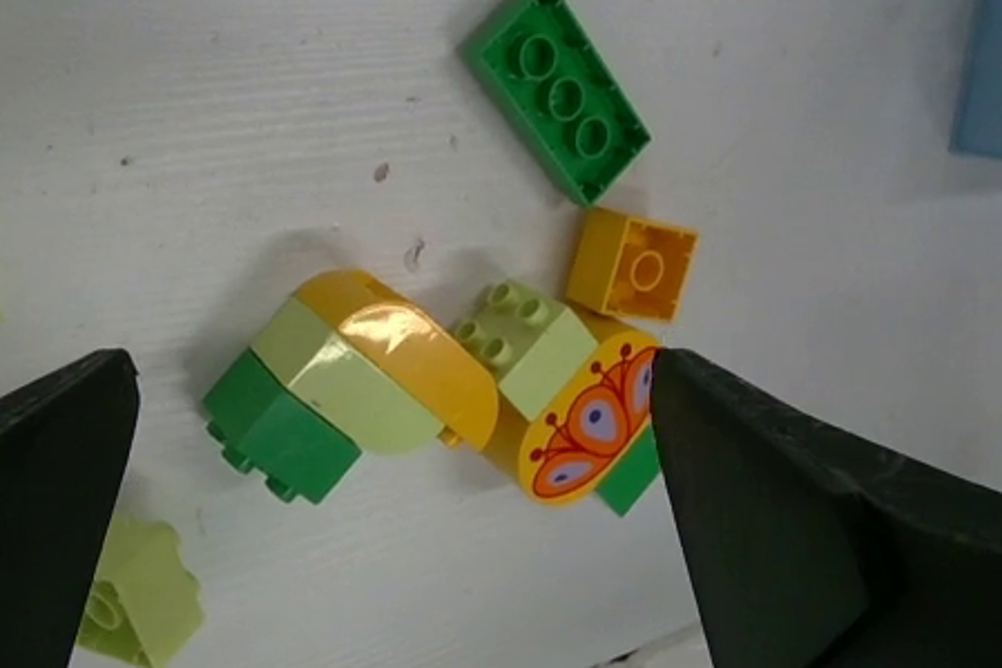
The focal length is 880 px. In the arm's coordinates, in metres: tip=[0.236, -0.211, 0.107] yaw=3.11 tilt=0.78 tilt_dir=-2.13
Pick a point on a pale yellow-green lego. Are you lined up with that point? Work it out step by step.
Pale yellow-green lego: at (143, 597)
Where the gripper would land if lowered vertically: (233, 256)
Error right in the picture ≈ -0.036 m
Error up in the picture ≈ -0.076 m
Picture right, in the arm's axes = (cos(yaw), sin(yaw)) = (cos(3.11), sin(3.11)) = (-1.000, 0.032)
Picture up, in the arm's axes = (-sin(yaw), cos(yaw)) = (-0.032, -1.000)
Move = error right × picture right + error up × picture up = -0.036 × (-1.000, 0.032) + (-0.076) × (-0.032, -1.000) = (0.038, 0.075) m
Target = tip + move = (0.236, -0.211) + (0.038, 0.075) = (0.274, -0.136) m
Length of the move = √(0.038² + 0.075²) = 0.084 m
Lined up (within 0.02 m)? 0.084 ≥ 0.02, so no
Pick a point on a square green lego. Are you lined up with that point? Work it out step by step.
Square green lego: at (527, 338)
Where the gripper would land if lowered vertically: (233, 256)
Error right in the picture ≈ 0.078 m
Error up in the picture ≈ -0.028 m
Picture right, in the arm's axes = (cos(yaw), sin(yaw)) = (cos(3.11), sin(3.11)) = (-1.000, 0.032)
Picture up, in the arm's axes = (-sin(yaw), cos(yaw)) = (-0.032, -1.000)
Move = error right × picture right + error up × picture up = 0.078 × (-1.000, 0.032) + (-0.028) × (-0.032, -1.000) = (-0.077, 0.030) m
Target = tip + move = (0.236, -0.211) + (-0.077, 0.030) = (0.159, -0.181) m
Length of the move = √((-0.077)² + 0.030²) = 0.083 m
Lined up (within 0.02 m)? 0.083 ≥ 0.02, so no
